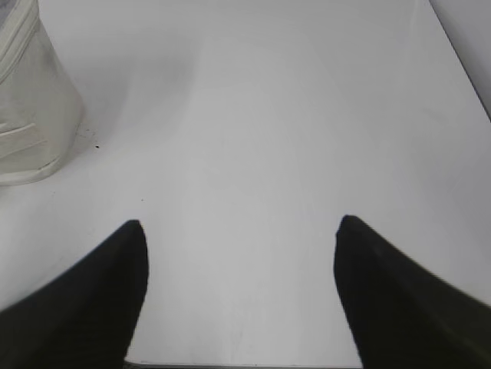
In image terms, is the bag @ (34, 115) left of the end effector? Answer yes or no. yes
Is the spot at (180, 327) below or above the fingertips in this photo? Below.
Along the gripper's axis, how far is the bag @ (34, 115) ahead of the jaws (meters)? Approximately 0.232 m.
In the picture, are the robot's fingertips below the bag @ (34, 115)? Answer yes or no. Yes.
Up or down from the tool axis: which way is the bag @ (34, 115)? Down.
